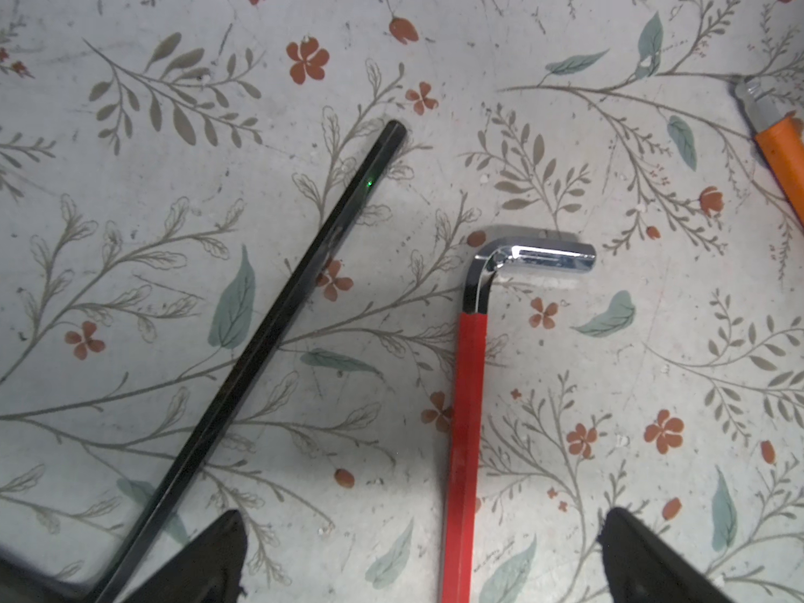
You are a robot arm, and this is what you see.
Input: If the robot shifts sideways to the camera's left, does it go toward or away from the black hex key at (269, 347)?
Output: toward
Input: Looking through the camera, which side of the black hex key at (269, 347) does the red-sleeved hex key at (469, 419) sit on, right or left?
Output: right
